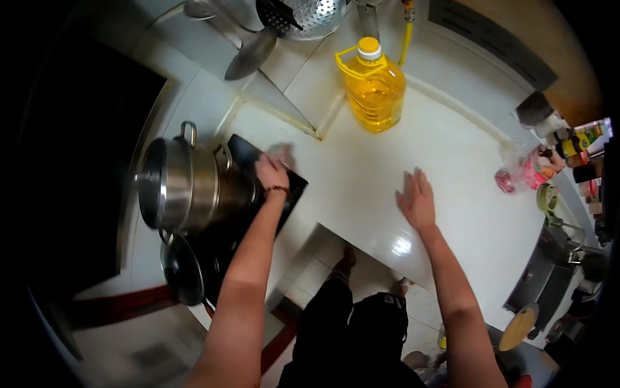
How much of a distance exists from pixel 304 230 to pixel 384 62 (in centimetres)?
55.2

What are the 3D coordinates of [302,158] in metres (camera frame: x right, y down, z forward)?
(-0.043, -0.109, 0.695)

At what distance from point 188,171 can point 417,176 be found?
604 mm

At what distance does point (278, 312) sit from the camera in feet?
4.37

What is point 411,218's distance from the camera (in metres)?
0.47

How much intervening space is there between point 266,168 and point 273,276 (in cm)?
42.0

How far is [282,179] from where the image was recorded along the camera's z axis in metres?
0.51

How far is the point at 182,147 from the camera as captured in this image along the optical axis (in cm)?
40.5

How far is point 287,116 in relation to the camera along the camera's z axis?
0.71m

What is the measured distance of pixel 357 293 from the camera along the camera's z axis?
1.39 m

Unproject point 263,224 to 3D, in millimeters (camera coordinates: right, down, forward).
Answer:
(-112, 77, 418)

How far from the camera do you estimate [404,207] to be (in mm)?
503

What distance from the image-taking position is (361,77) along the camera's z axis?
339mm

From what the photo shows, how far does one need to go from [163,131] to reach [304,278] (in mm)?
1274

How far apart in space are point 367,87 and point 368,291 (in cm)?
137.2

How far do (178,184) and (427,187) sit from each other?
0.63 metres

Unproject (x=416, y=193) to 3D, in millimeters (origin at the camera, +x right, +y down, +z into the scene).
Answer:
(274, 10, 485)

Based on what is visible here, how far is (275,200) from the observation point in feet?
1.55
